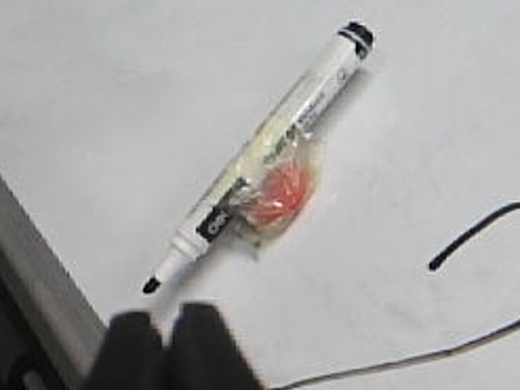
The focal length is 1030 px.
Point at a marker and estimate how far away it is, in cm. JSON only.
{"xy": [318, 85], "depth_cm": 41.7}
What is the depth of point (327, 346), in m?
0.36
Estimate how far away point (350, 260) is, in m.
0.38
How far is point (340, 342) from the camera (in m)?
0.36
